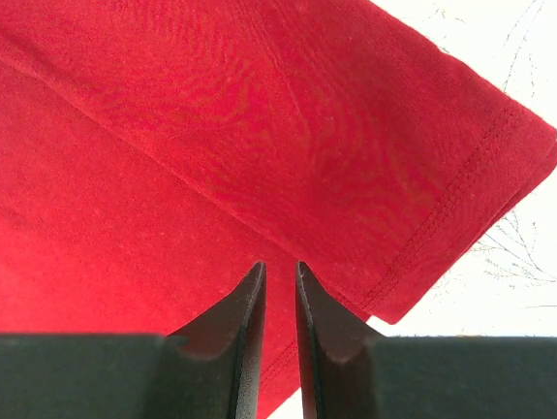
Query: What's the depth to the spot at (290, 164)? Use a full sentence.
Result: From the lens, the spot at (290, 164) is about 7.3 in away.
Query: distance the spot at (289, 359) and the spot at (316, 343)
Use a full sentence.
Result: In the real scene, the spot at (289, 359) and the spot at (316, 343) are separated by 6.9 in, point to point.
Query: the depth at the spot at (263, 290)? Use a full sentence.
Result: The scene depth at the spot at (263, 290) is 4.7 in.
